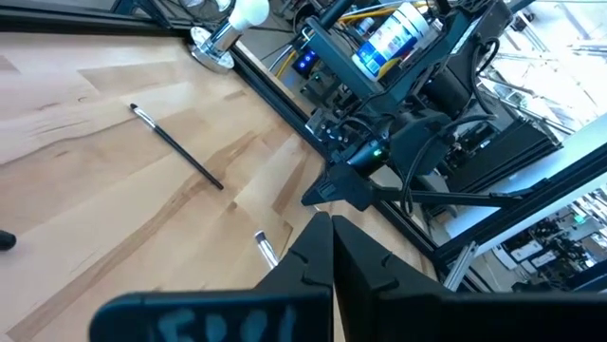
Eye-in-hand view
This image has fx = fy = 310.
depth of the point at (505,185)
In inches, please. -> Around 150.3 inches.
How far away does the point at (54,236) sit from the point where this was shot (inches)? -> Around 8.4 inches.
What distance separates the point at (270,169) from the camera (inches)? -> Around 18.9 inches.
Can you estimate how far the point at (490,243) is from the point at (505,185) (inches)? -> Around 148.6 inches.
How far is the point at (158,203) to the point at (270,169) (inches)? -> Around 8.3 inches.
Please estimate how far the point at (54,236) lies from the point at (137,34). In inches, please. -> Around 14.4 inches.
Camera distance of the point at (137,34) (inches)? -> Around 18.2 inches.
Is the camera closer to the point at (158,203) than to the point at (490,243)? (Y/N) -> Y.
